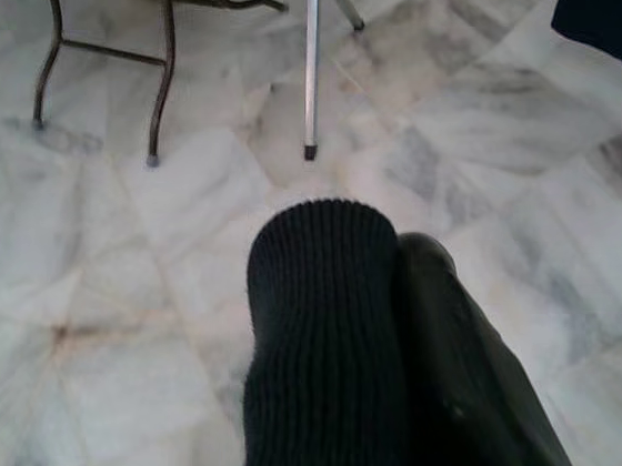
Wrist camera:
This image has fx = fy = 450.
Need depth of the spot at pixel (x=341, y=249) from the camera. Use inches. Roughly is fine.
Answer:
3 in
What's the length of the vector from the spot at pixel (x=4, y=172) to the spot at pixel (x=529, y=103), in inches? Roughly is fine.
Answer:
49 in
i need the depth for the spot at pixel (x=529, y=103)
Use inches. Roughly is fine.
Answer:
37 in
